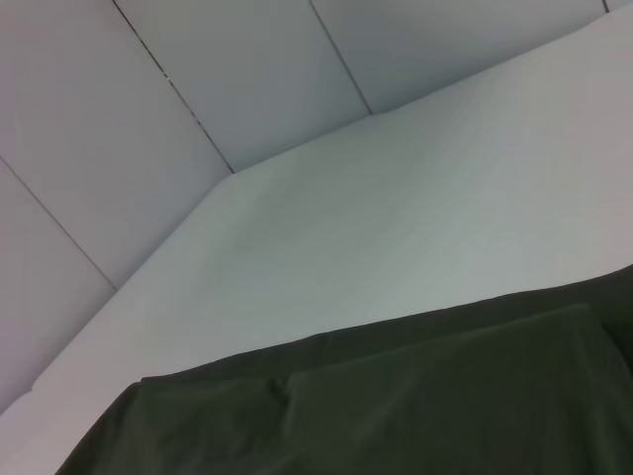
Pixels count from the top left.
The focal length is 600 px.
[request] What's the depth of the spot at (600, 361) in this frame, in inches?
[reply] 13.6 inches
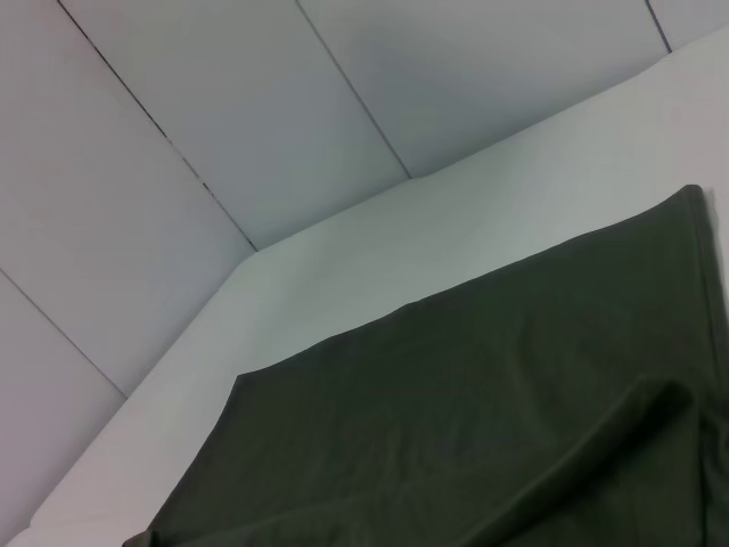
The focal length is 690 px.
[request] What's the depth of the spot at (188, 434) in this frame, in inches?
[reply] 31.0 inches
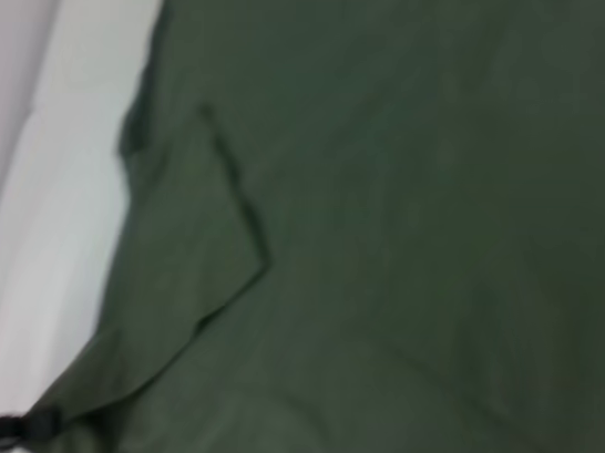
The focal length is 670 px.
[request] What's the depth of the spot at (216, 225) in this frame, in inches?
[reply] 19.0 inches
